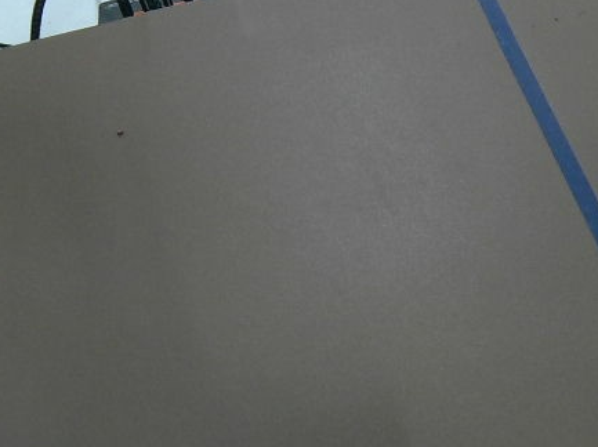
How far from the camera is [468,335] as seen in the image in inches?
11.01

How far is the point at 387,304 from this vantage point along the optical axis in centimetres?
29.0

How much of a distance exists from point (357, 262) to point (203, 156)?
0.099 metres

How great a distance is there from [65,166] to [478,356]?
227 mm

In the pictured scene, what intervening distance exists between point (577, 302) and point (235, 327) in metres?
0.156

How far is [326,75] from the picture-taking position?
35.0cm

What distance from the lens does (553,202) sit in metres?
0.304

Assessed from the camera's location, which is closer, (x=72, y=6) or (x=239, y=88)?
(x=239, y=88)

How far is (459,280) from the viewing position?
291 millimetres

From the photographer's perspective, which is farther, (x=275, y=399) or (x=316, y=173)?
(x=316, y=173)

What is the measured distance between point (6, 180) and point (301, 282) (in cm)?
16.4

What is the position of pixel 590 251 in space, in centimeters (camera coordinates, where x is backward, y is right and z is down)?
(-29.1, 13.6, 1.3)

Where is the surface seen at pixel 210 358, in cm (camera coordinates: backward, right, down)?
(-28.7, -3.9, 6.0)

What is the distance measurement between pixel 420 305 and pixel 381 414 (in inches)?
2.05

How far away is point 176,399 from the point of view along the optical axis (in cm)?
28.0

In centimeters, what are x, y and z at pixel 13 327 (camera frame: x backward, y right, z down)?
(-30.3, -13.1, 4.8)

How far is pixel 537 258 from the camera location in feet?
0.959

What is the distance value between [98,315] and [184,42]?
16.3cm

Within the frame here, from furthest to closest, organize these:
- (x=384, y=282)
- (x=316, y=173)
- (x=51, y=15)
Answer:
(x=51, y=15) → (x=316, y=173) → (x=384, y=282)

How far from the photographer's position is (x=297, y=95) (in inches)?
13.60

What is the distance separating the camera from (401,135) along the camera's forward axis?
329mm

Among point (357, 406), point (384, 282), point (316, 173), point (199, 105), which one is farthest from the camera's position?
point (199, 105)

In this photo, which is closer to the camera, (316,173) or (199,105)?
(316,173)
